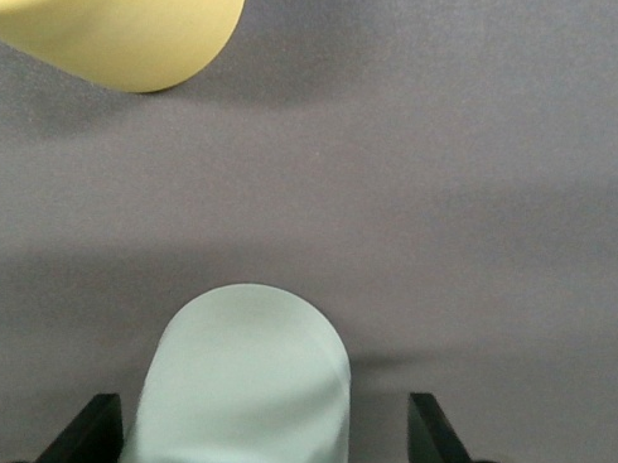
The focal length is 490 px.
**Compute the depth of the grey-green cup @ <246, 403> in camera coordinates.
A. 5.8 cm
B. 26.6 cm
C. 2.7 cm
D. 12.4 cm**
D

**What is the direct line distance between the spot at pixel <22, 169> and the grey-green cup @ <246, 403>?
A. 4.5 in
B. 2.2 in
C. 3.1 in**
A

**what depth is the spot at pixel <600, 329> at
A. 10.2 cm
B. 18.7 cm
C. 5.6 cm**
B

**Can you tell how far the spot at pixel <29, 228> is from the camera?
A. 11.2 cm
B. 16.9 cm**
B

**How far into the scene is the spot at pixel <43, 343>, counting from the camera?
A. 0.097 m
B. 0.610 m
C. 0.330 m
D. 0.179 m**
D

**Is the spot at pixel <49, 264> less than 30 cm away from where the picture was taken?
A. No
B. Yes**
B

